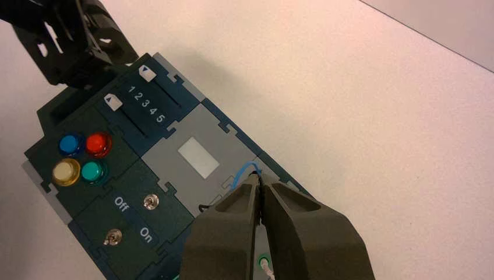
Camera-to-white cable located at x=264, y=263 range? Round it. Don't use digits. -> Twenty-five centimetres
